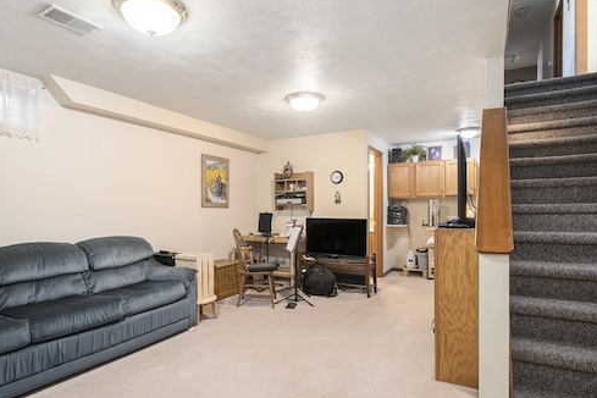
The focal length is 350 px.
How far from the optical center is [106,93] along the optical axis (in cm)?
368

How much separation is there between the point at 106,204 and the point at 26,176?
82cm

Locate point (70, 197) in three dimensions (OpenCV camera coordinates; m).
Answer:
(-2.38, -0.02, 3.56)

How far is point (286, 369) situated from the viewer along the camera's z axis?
2757 mm

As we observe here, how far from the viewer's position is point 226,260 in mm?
5143

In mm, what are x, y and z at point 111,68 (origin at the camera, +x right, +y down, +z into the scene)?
(-1697, -1178, 3089)

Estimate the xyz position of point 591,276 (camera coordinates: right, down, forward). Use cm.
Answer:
(158, 42, 194)

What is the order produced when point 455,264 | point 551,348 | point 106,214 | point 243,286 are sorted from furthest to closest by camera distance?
1. point 243,286
2. point 106,214
3. point 455,264
4. point 551,348

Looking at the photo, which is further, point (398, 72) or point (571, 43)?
point (571, 43)

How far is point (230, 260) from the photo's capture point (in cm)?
512

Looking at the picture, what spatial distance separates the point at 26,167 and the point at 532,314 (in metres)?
4.17

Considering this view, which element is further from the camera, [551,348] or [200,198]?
[200,198]

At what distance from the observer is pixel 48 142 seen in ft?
11.1

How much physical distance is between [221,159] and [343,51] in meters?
3.19

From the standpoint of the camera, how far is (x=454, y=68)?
10.4 feet

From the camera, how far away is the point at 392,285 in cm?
582

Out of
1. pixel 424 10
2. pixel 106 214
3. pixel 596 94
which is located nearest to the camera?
pixel 424 10

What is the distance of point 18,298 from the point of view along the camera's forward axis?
8.94ft

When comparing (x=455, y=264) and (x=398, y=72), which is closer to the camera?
(x=455, y=264)

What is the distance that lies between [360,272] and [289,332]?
2013 mm

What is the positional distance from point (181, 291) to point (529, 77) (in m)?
7.21

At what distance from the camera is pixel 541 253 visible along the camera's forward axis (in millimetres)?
2241

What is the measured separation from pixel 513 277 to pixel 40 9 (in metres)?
3.37
